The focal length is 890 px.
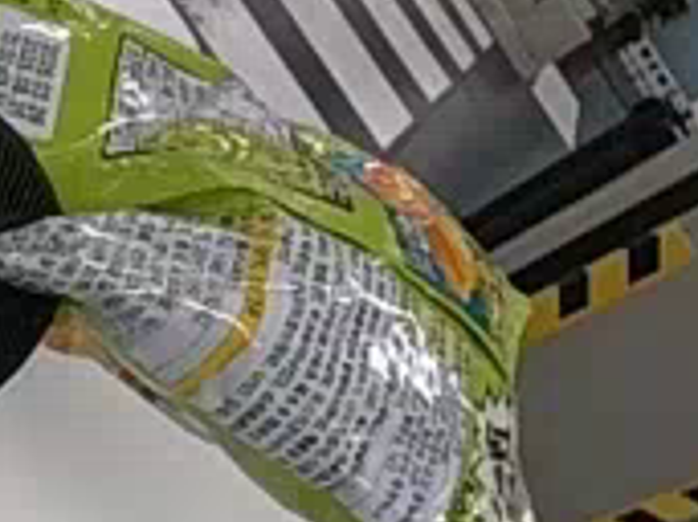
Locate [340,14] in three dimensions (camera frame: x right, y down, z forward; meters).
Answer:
(-0.034, -0.985, 3.513)

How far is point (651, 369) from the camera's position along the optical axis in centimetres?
221.2

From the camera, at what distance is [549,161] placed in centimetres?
557.8

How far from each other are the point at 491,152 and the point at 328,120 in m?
1.76

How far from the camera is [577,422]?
2.31m

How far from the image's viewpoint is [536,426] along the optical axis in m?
2.35

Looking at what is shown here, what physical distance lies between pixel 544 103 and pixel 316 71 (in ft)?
12.66

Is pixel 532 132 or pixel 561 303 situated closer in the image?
pixel 561 303

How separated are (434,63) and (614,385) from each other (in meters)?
2.50

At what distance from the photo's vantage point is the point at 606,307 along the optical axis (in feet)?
7.23

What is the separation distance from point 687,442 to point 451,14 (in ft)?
11.98

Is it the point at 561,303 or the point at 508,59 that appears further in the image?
the point at 508,59

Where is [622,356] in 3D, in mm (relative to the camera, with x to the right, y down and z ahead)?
(679, 238, 2226)

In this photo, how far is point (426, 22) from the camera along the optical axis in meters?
4.71

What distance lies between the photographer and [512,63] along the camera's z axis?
6.25 meters

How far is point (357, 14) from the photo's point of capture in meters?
3.73

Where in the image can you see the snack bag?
[267, 311]
